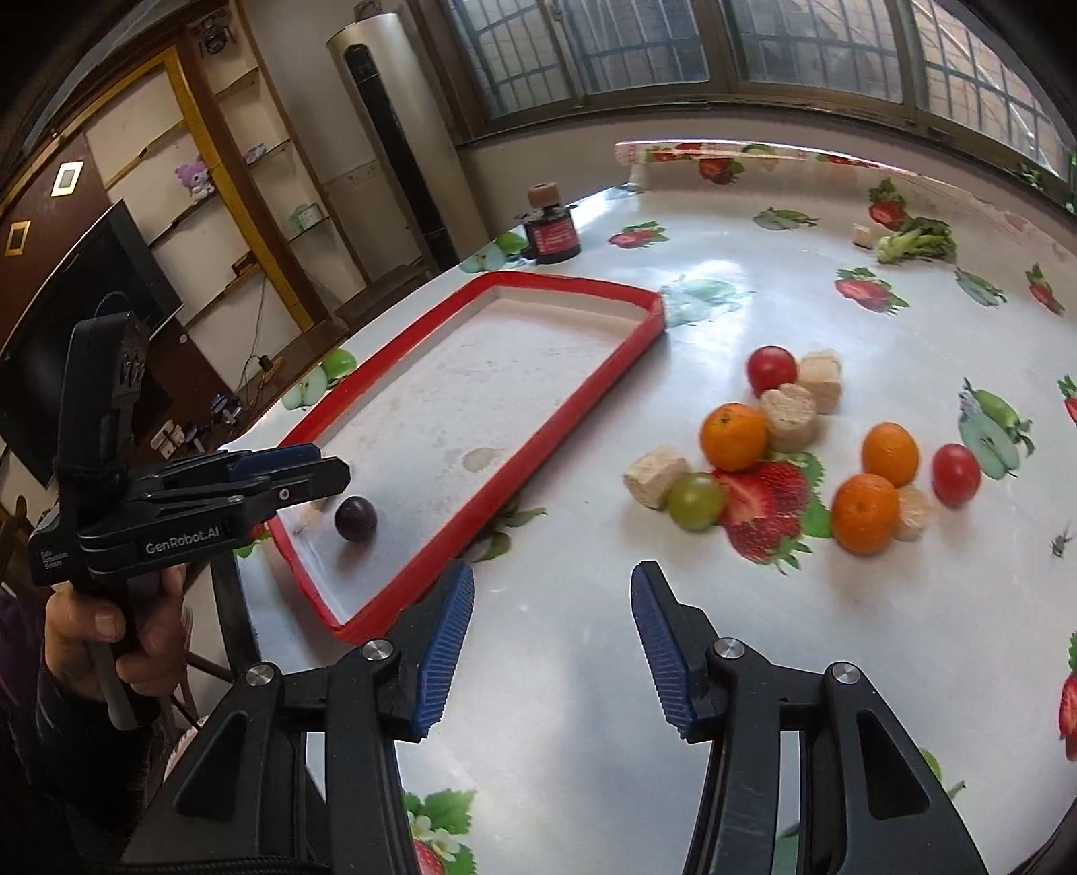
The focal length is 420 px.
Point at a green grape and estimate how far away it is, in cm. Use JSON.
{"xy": [696, 501], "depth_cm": 17.9}
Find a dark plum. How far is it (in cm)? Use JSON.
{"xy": [353, 519], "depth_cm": 22.9}
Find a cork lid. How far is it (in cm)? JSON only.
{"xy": [544, 195], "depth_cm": 37.8}
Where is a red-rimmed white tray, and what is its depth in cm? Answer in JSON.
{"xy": [594, 377], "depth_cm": 23.6}
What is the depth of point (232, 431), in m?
1.414
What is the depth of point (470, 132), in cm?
157.3
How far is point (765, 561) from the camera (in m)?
0.170
